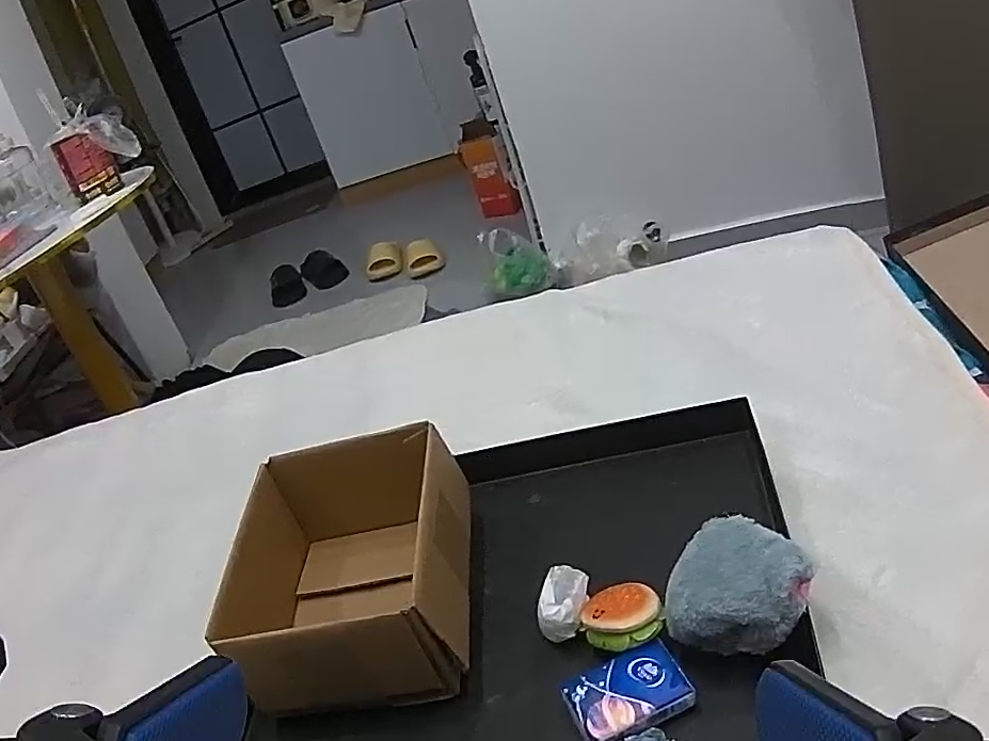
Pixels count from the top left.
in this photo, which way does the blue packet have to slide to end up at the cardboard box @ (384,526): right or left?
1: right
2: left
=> 2
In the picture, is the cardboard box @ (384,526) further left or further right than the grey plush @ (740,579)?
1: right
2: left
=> 2
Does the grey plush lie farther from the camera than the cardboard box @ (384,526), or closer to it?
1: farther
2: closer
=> 2
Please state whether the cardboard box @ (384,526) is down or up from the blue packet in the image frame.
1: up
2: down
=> 1
